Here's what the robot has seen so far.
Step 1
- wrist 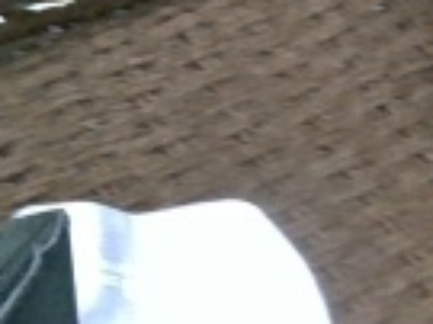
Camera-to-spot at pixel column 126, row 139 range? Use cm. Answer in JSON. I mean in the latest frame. {"result_cm": 24.2}
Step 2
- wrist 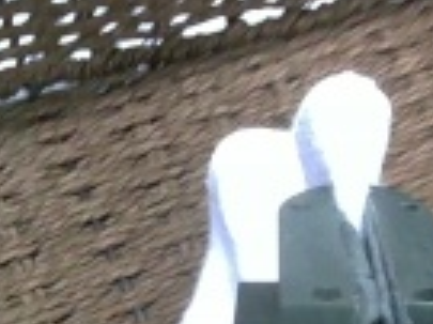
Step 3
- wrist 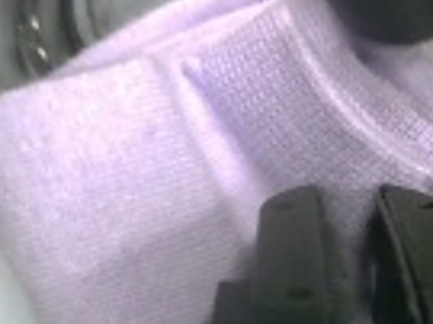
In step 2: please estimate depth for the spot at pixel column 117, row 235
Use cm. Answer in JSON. {"result_cm": 22.7}
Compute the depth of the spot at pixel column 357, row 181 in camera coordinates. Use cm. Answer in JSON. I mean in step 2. {"result_cm": 11.8}
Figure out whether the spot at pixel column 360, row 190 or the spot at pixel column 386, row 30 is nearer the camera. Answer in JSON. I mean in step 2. {"result": "spot at pixel column 360, row 190"}
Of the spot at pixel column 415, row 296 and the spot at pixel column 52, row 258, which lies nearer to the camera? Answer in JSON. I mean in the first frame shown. {"result": "spot at pixel column 52, row 258"}
